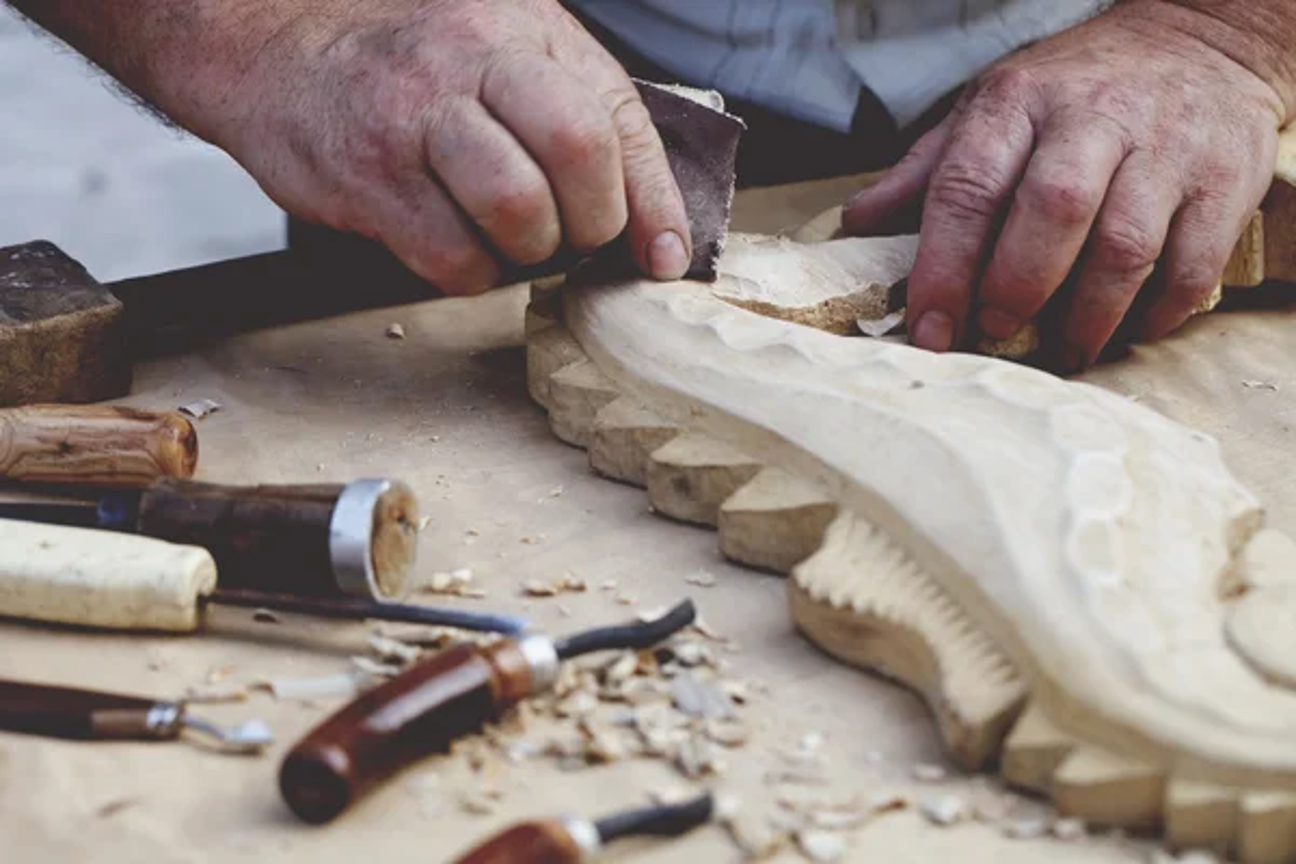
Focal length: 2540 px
Please tell me the depth of the wood shaving @ [314, 687] as seen from the camera.
[1] 78.8 centimeters [2] 142.0 centimeters
1

How long would a straight line from the wood chisel @ [439, 709] to the chisel handle @ [294, 534] be?
[1] 20.5 centimeters [2] 9.6 centimeters
2

I want to know how far the wood shaving @ [314, 687] is from the metal ferrule @ [357, 538].
[1] 10.5 centimeters [2] 4.8 centimeters [3] 2.2 centimeters
2

Based on this photo, what's the distance between the point at [1055, 156] and the point at [50, 474]?
[1] 39.7 centimeters [2] 25.6 centimeters
1

How far from the camera would you say the wood chisel @ [439, 709] is?
[1] 128.3 centimeters [2] 73.7 centimeters [3] 223.2 centimeters [4] 388.3 centimeters
2

Tell me how far into the scene the chisel handle @ [294, 534] sits, measured from the camera.
[1] 118.8 centimeters [2] 80.3 centimeters [3] 175.8 centimeters
2

Does the point at [50, 474] or the point at [1022, 500] sit farther from the camera?
[1] the point at [1022, 500] [2] the point at [50, 474]
2

